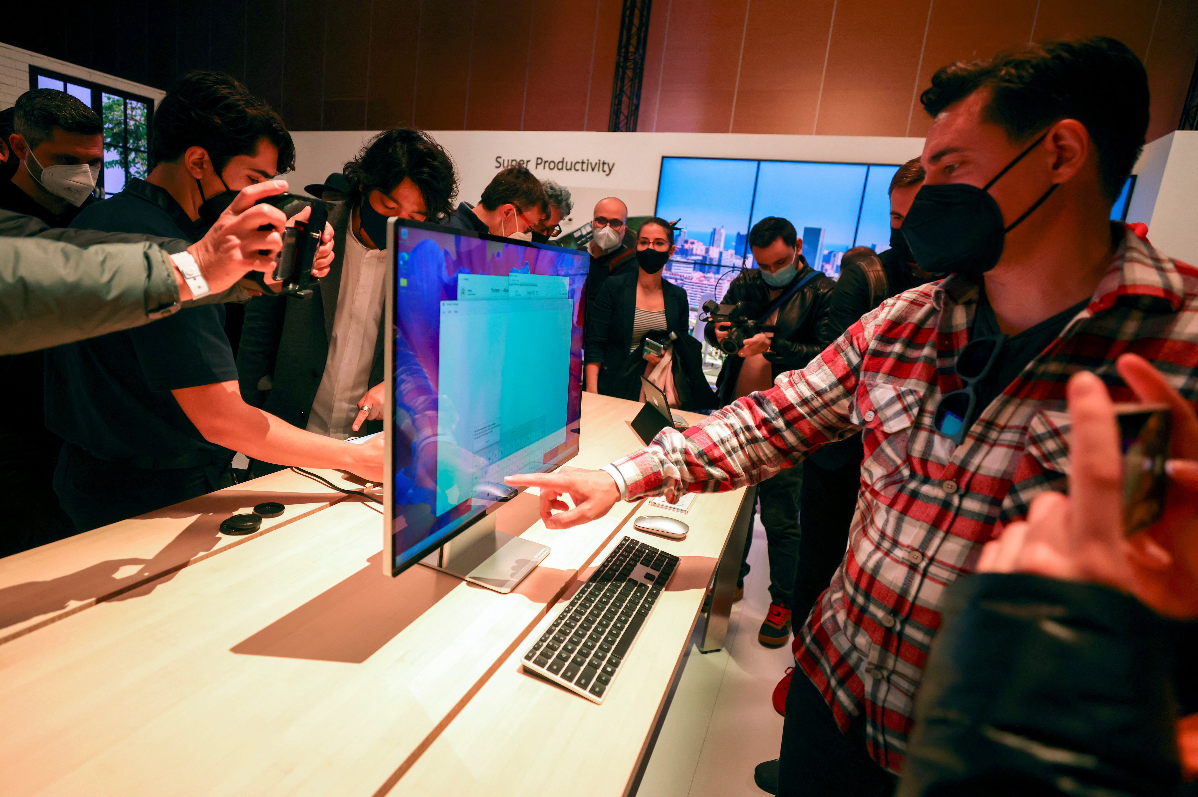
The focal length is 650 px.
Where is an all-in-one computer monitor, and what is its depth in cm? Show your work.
Location: (473, 391)
Edge pixels: (455, 571), (491, 237)
Apparent size = √((491 − 455)² + (571 − 237)²) = 336 px
Actual size ≈ 44.6 cm
Depth = focal length × actual size / apparent size = 650 × 44.6 / 336 = 86.3 cm
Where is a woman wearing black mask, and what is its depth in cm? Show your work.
Location: (643, 328)
Edge pixels: (641, 225), (641, 397)
Apparent size = 397 − 225 = 172 px
Actual size ≈ 67.9 cm
Depth = focal length × actual size / apparent size = 650 × 67.9 / 172 = 256.6 cm
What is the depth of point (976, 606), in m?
0.444
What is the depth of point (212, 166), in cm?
121.1
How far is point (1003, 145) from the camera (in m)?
0.833
